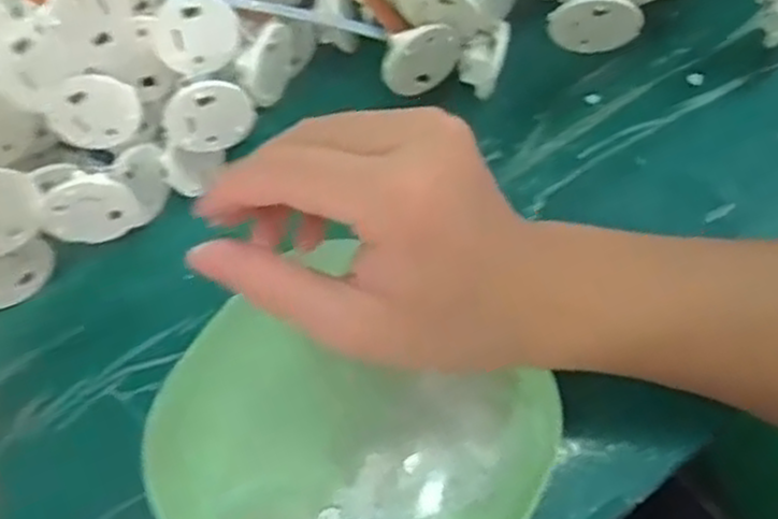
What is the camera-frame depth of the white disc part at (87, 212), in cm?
35.0
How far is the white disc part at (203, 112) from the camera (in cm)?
35.9
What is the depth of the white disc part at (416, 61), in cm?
37.7
